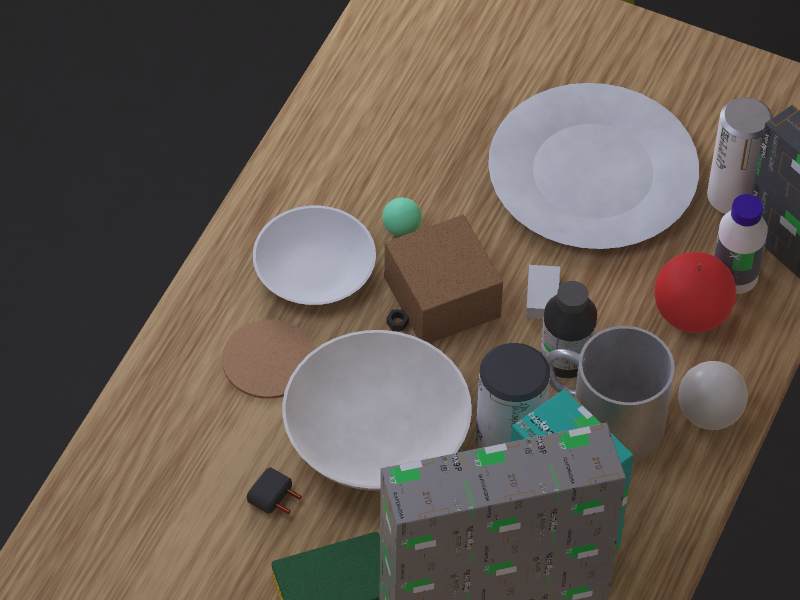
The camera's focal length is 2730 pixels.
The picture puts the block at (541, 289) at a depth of 2.73 m.
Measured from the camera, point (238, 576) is 2.56 m away.
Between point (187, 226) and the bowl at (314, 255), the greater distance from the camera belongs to point (187, 226).
